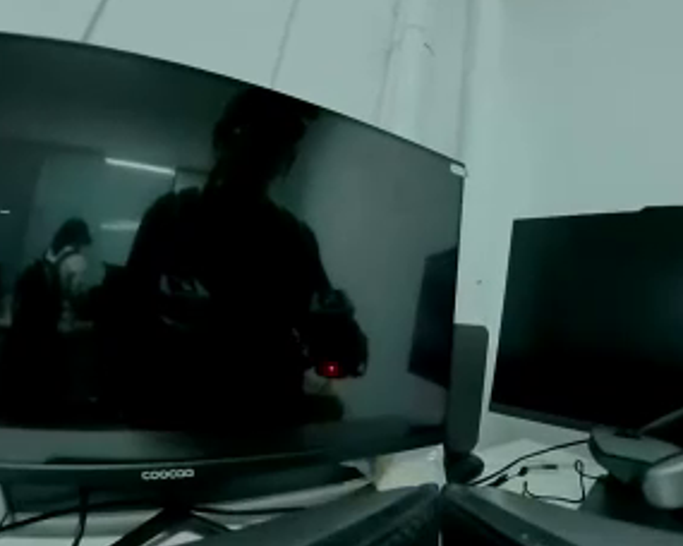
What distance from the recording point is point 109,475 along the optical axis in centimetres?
26.2

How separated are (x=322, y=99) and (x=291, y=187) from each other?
1.239 feet

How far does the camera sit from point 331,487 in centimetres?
46.2

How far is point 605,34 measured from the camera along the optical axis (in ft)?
2.024

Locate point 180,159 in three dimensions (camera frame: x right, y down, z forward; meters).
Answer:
(-0.140, -0.098, 0.312)

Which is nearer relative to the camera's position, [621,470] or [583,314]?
[621,470]

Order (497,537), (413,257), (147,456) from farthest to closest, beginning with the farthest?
(413,257)
(147,456)
(497,537)

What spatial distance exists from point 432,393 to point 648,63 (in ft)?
2.611

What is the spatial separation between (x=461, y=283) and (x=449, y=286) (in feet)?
0.848

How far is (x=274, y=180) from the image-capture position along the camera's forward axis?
1.132 ft

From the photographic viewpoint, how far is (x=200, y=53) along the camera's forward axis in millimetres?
549

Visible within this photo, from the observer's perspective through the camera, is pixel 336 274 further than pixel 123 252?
Yes

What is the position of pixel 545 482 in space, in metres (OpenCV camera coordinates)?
(0.318, 0.342, 0.462)

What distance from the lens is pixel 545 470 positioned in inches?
20.14

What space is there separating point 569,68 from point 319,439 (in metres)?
0.907

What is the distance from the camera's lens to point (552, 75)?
71.2 centimetres

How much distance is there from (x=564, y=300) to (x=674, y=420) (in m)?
0.305

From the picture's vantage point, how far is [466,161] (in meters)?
0.732

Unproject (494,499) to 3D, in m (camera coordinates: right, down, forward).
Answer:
(0.039, 0.061, 0.079)

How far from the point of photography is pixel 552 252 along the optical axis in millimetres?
491

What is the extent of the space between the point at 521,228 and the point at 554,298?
13.5 cm

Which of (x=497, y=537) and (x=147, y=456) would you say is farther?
(x=147, y=456)

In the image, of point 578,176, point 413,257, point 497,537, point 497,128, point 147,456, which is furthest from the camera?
point 497,128
